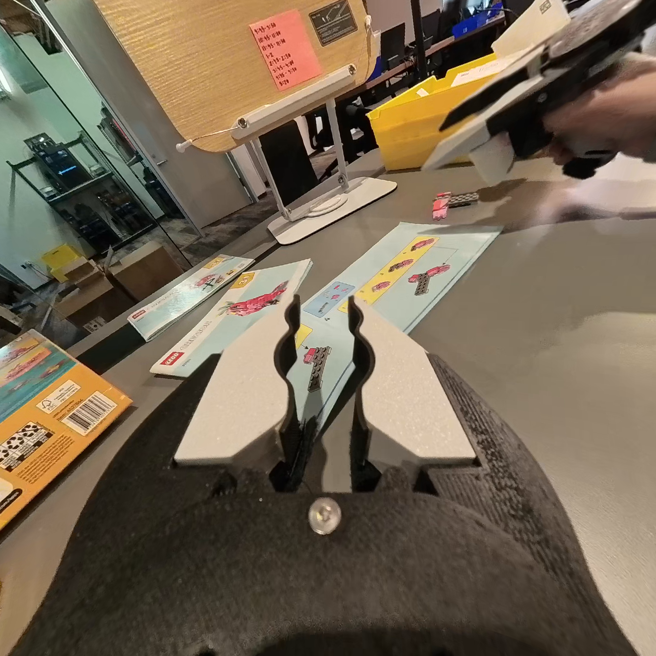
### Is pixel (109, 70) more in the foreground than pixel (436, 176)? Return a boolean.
False

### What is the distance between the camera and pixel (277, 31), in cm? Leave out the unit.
37.9

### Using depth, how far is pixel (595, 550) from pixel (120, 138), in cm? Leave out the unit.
636.9

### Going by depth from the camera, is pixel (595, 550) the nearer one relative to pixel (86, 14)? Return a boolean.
True

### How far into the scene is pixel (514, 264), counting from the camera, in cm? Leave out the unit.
23.4

